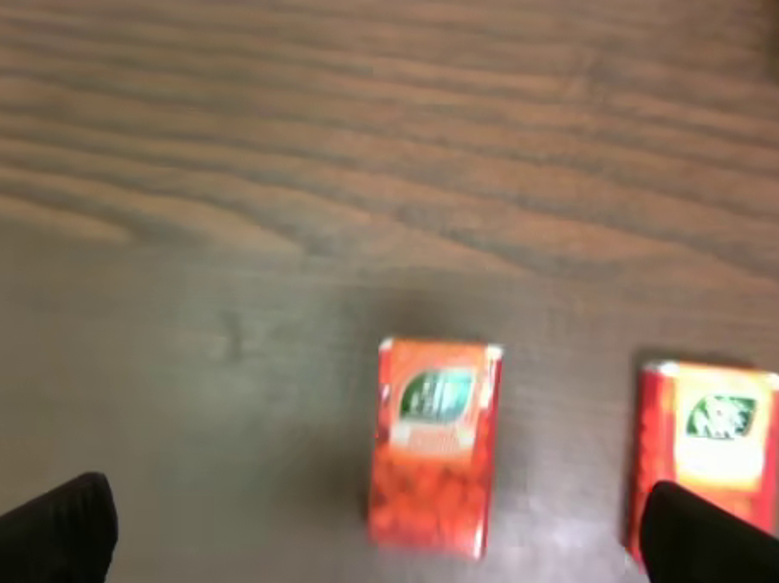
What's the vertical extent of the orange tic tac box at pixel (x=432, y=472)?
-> 0.7 in
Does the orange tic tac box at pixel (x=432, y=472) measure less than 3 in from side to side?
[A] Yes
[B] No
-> A
